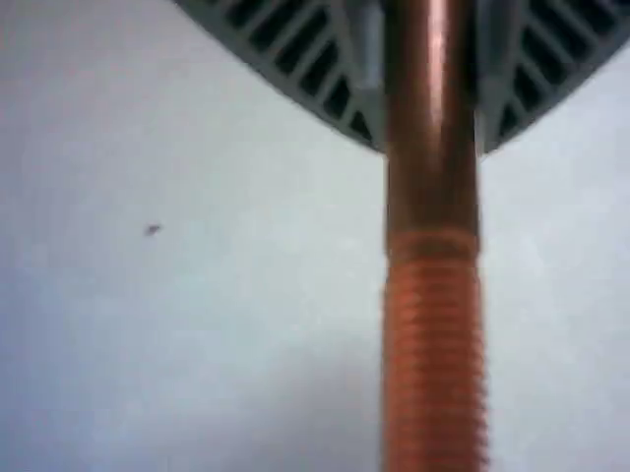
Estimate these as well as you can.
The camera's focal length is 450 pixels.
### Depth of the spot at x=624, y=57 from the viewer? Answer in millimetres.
~129 mm

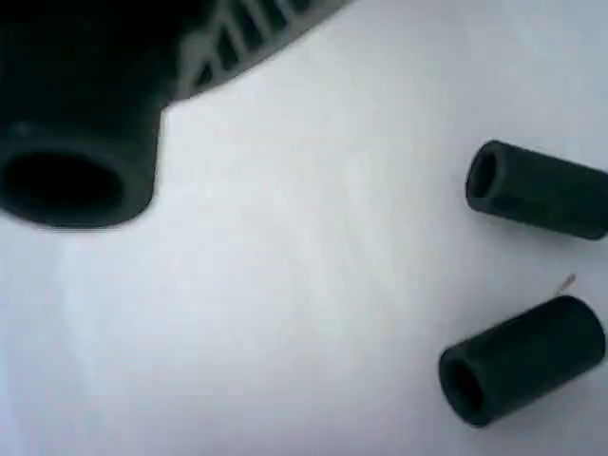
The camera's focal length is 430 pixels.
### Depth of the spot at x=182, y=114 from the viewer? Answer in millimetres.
~208 mm

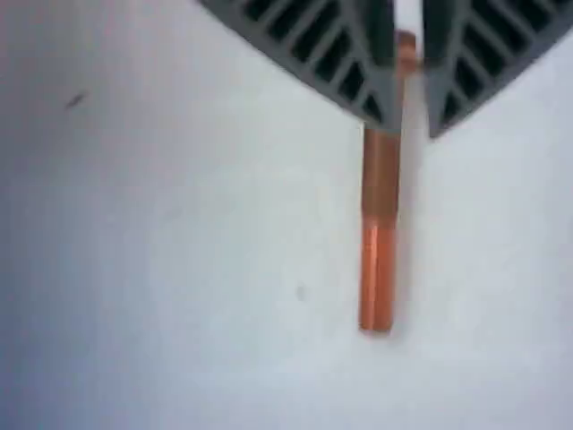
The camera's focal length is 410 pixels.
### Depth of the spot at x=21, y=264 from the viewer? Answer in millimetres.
~212 mm

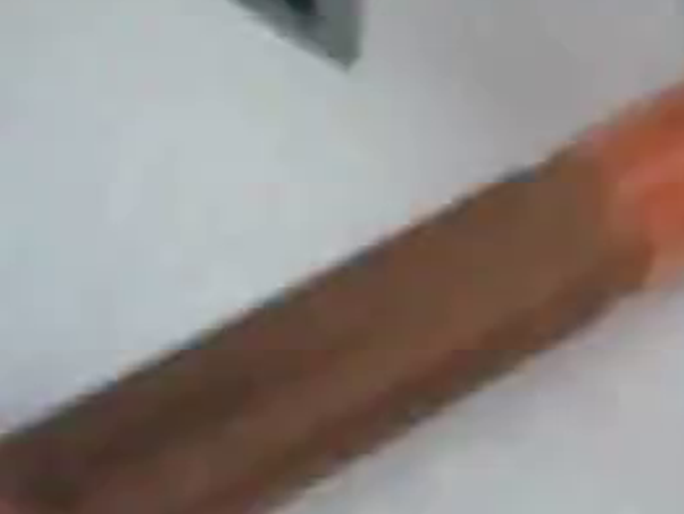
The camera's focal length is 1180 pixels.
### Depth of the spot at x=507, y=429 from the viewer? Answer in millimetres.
~174 mm

